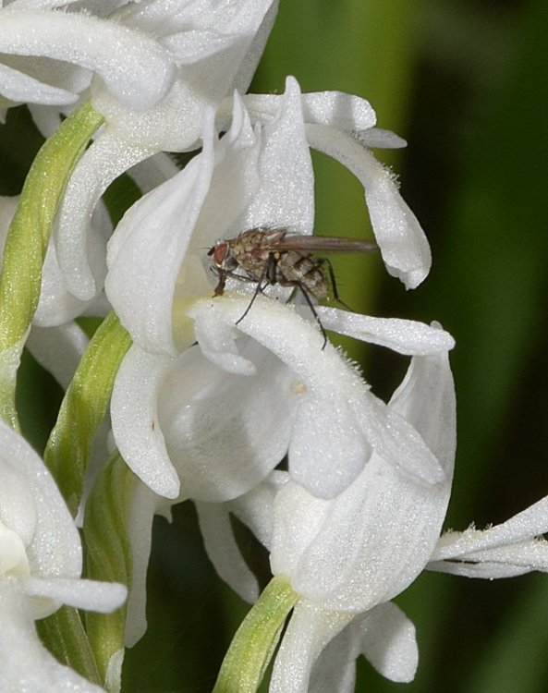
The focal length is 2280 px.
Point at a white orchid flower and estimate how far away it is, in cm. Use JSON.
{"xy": [151, 321], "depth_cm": 8.3}
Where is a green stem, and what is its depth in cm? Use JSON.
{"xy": [85, 408], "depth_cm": 8.8}
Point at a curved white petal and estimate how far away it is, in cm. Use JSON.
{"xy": [372, 512], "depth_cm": 8.7}
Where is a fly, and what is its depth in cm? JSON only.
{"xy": [282, 262], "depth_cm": 8.7}
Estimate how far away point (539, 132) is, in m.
0.115
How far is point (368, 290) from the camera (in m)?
0.113
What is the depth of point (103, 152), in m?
0.087
